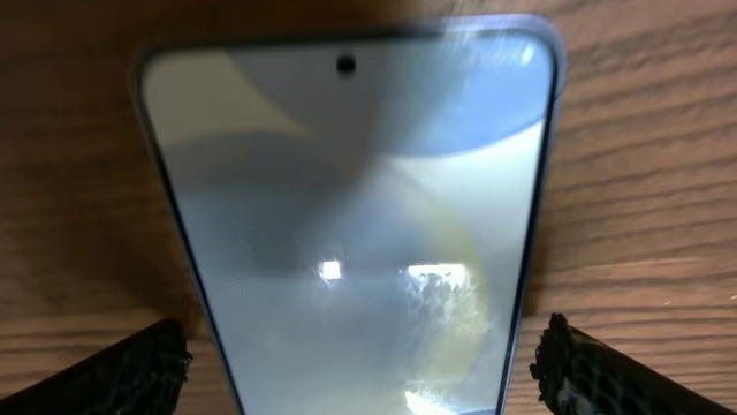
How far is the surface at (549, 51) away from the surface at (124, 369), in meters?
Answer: 0.102m
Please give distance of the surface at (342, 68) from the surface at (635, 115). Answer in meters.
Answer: 0.062m
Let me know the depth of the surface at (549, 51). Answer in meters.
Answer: 0.070m
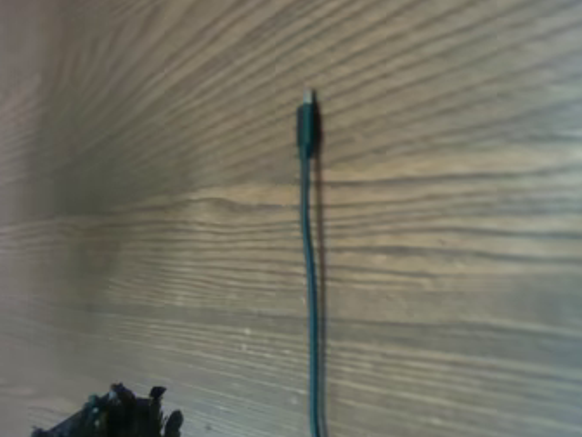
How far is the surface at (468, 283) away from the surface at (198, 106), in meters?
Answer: 0.200m
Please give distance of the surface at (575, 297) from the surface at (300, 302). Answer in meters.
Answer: 0.146m
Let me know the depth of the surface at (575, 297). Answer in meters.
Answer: 0.190m
